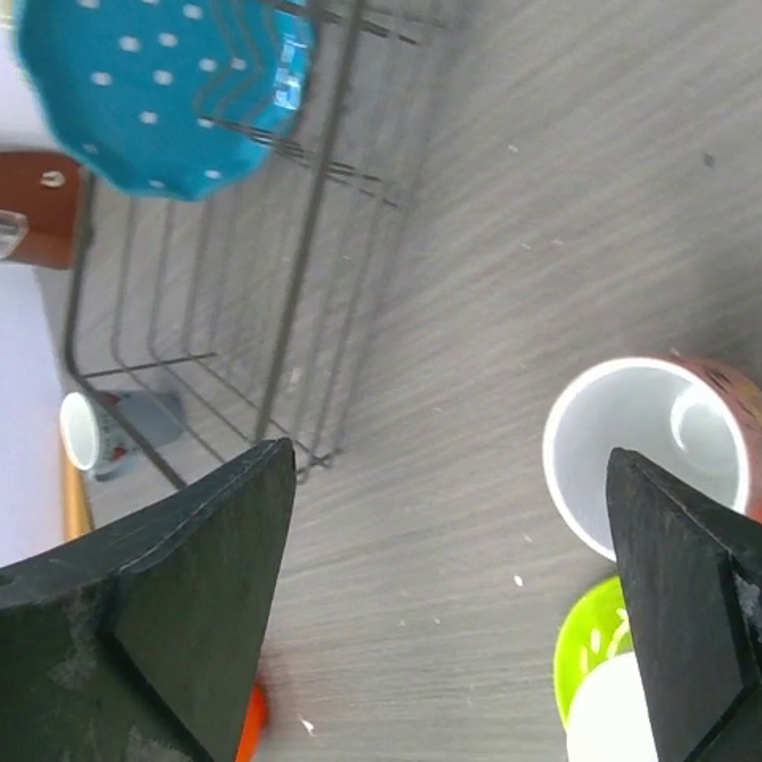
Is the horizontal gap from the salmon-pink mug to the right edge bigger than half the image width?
no
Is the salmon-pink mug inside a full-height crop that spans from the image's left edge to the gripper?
no
